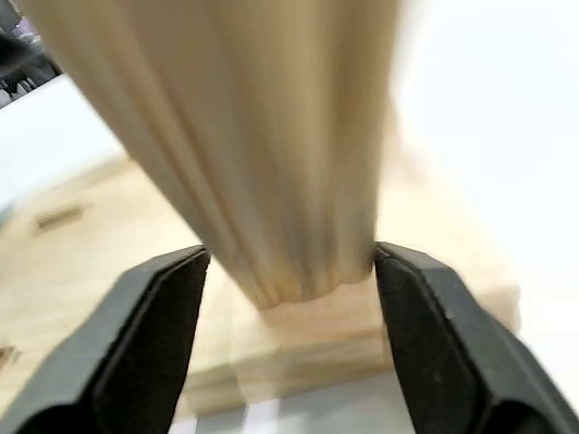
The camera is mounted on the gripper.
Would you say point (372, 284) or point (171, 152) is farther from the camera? point (372, 284)
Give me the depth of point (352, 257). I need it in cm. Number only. 9.8
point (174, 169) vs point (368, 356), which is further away point (368, 356)
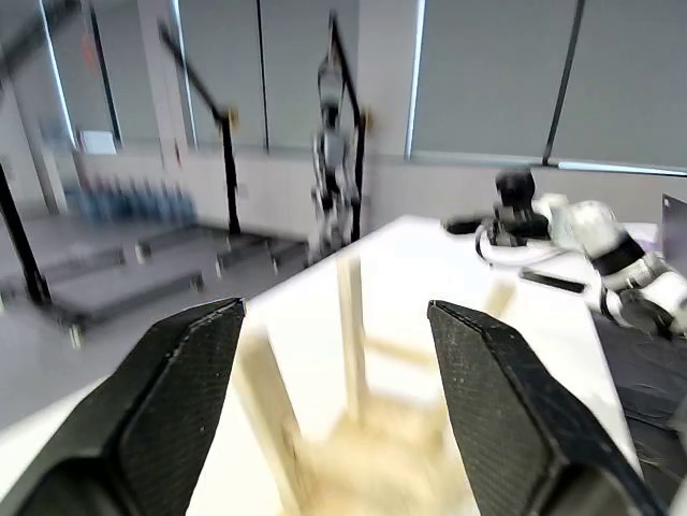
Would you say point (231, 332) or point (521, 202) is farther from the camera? point (521, 202)
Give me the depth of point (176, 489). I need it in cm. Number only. 6.7
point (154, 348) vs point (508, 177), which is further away point (508, 177)
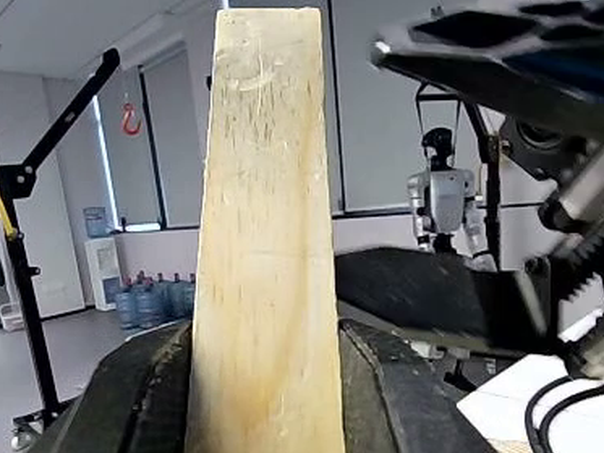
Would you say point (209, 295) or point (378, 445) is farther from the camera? point (209, 295)
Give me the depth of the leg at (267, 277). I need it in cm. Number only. 9.3
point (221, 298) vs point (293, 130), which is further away point (293, 130)
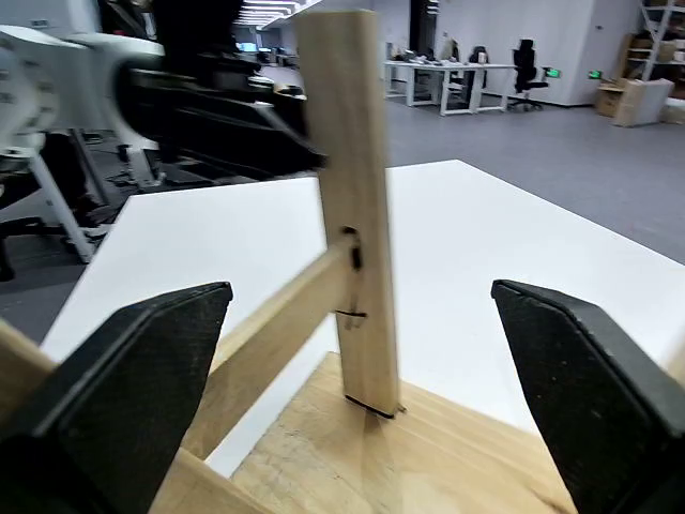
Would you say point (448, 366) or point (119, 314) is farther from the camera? point (448, 366)
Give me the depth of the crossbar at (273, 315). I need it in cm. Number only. 12.3
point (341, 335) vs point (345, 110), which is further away point (341, 335)
